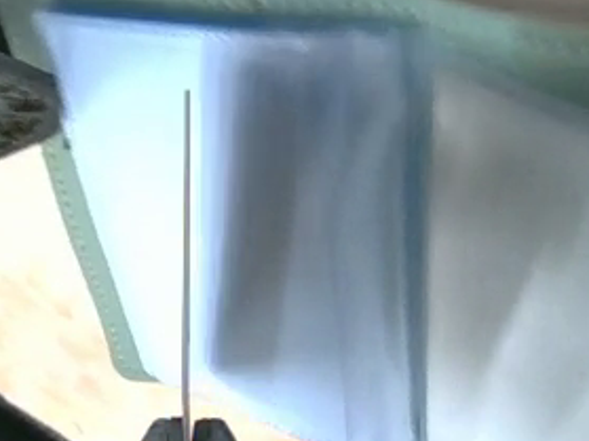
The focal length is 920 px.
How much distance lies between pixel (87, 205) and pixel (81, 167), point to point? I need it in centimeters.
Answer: 1.0 centimeters
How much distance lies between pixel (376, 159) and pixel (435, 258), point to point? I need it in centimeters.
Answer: 1.9 centimeters
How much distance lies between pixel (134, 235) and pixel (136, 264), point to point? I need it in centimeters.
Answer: 0.9 centimeters
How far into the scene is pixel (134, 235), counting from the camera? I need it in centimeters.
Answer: Roughly 19.0 centimeters.
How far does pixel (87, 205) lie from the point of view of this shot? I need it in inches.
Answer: Somewhere near 7.6 inches.
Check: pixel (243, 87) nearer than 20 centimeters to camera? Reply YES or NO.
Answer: YES.
